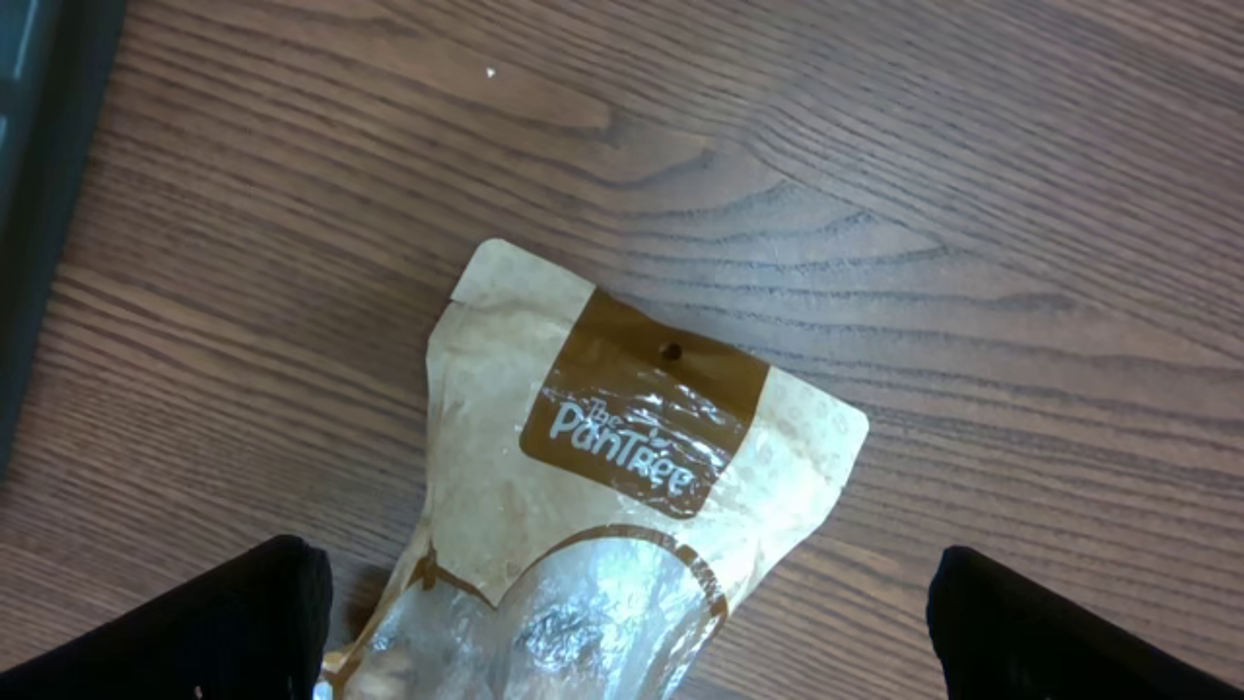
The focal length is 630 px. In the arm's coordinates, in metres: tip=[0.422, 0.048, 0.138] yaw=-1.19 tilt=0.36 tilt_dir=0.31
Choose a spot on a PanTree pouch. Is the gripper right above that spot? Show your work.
PanTree pouch: pixel (642, 457)
Where the gripper would land: (613, 417)
Error right in the picture ~ 0.010 m
Error up in the picture ~ -0.015 m
Picture right, in the arm's axes = (cos(yaw), sin(yaw)) = (cos(-1.19), sin(-1.19)) = (0.372, -0.928)
Picture up, in the arm's axes = (-sin(yaw), cos(yaw)) = (0.928, 0.372)
Move = error right * picture right + error up * picture up = 0.010 * (0.372, -0.928) + (-0.015) * (0.928, 0.372) = (-0.010, -0.015) m
New position = tip + move = (0.422, 0.048) + (-0.010, -0.015) = (0.412, 0.033) m
Length of the move = sqrt((-0.010)**2 + (-0.015)**2) = 0.018 m
Lined up (within 0.02 m)? 0.018 < 0.02, so yes
